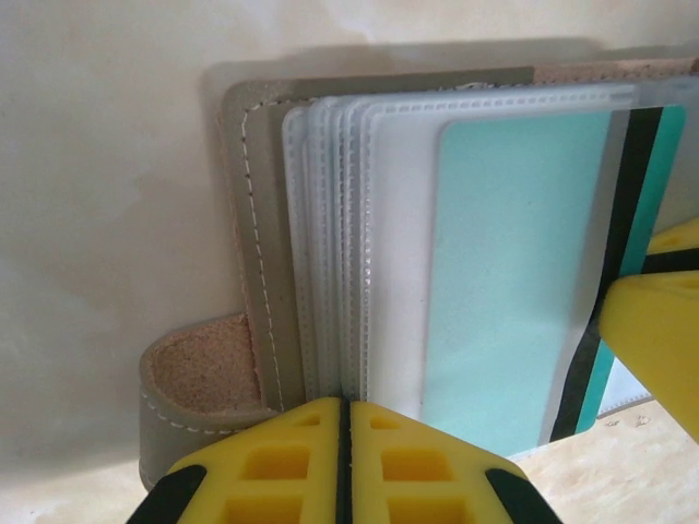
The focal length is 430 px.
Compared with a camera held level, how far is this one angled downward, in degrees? About 60 degrees.
